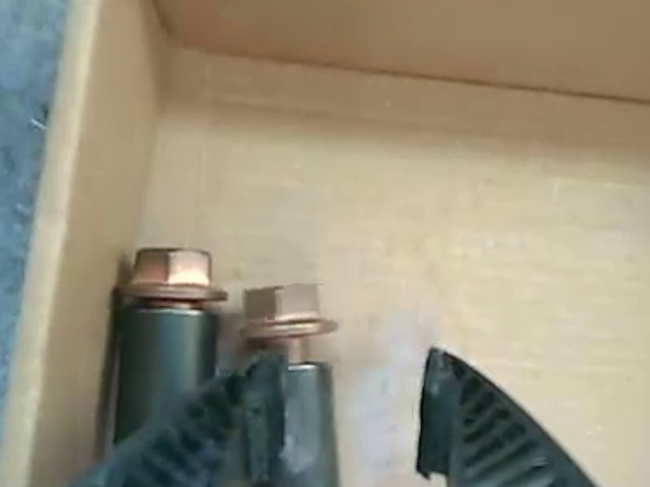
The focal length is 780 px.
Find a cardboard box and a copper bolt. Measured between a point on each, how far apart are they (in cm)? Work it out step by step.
Cardboard box: pixel (602, 186), depth ≈ 17.8 cm
Copper bolt: pixel (169, 273), depth ≈ 14.3 cm
Gap across the image ≈ 9.2 cm
Depth gap = 17.8 - 14.3 = 3.5 cm
Total distance = sqrt(gap across the image^2 + depth gap^2) = sqrt(9.2^2 + 3.5^2) = 9.8 cm
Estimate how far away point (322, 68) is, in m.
0.173
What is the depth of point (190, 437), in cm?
10.4
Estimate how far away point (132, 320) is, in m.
0.143
